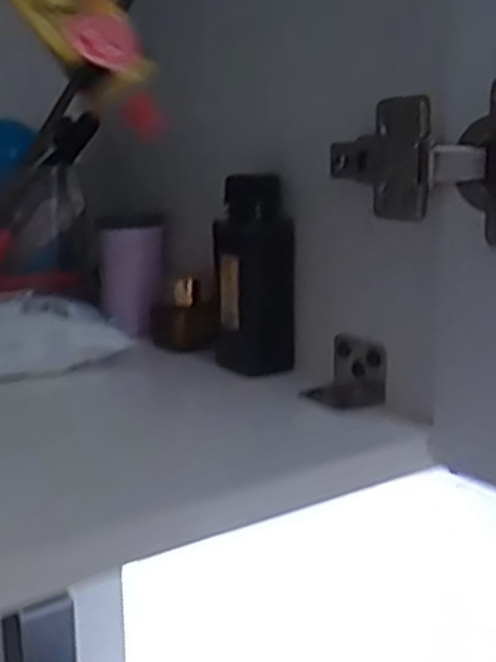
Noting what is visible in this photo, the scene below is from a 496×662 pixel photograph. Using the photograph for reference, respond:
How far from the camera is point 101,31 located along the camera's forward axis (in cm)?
23.9

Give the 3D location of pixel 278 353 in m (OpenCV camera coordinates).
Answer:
(0.016, 0.012, 0.412)

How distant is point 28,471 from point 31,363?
0.886 ft

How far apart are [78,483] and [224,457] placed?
140 millimetres

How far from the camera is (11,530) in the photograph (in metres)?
0.635

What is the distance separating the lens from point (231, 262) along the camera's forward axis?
404 mm

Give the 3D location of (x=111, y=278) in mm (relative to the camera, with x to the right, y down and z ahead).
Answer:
(-90, -35, 501)

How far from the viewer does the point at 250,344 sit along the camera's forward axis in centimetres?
40.5

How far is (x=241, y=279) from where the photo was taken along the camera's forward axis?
401mm

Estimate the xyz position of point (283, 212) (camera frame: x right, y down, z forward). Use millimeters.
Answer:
(18, -63, 404)

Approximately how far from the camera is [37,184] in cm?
49.1

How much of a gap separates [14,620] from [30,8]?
535 millimetres

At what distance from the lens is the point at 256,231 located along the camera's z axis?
39.7cm

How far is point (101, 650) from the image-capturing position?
26.58 inches

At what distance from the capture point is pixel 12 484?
2.068 feet

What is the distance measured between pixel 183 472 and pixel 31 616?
17.8cm
